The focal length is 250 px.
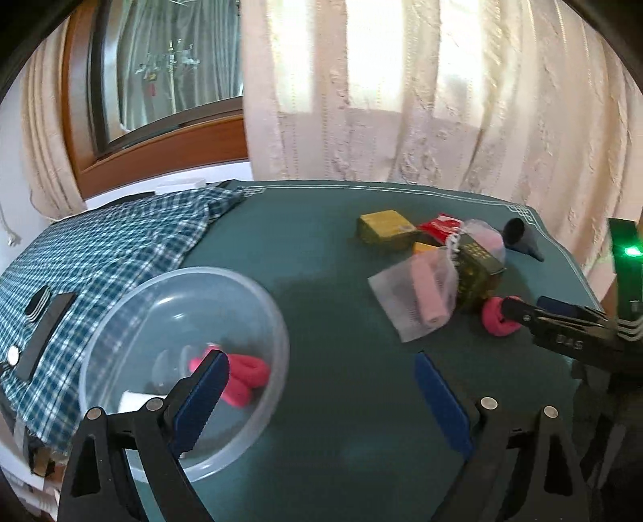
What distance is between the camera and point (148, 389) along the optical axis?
0.174 m

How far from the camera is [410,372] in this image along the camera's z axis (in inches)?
7.75

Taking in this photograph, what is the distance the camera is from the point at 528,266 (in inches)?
11.69

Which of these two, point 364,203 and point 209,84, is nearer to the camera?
point 364,203

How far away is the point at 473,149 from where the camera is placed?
426 millimetres

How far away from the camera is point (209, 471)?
0.356 feet

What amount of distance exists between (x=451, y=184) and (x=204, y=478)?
2.193ft

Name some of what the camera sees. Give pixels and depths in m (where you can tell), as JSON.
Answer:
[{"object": "red packet", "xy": [440, 227], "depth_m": 0.328}, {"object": "remote", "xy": [44, 335]}, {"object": "yellow-topped box", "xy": [386, 227], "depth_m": 0.308}, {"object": "clear plastic bowl", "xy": [121, 317]}, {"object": "checked cloth", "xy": [101, 249]}, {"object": "pink foam curler", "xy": [245, 380], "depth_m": 0.169}]

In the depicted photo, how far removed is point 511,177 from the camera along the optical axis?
447mm

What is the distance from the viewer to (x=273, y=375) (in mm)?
165

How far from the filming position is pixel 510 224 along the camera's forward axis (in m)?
0.312

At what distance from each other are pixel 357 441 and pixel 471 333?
0.525ft

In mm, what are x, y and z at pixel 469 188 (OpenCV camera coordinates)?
(361, -229, 500)

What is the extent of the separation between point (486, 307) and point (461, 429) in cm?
20.3

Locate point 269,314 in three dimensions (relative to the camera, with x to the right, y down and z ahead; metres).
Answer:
(-0.045, 0.027, 0.207)

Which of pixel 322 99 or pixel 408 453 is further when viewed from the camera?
pixel 322 99

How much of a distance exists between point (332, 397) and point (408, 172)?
19.47 inches

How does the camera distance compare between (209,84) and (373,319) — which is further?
(209,84)
